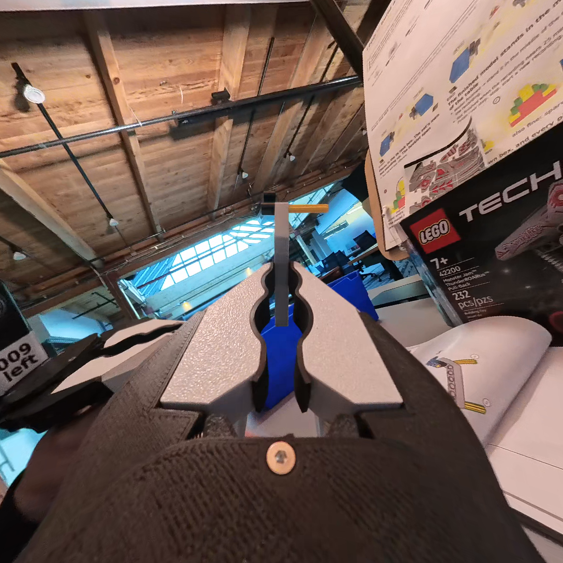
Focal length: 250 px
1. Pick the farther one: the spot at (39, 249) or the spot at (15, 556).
The spot at (39, 249)
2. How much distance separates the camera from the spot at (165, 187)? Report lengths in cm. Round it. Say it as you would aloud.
Four hundred seventeen centimetres
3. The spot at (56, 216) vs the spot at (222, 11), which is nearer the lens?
The spot at (222, 11)
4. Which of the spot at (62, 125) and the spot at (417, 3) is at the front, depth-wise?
The spot at (417, 3)
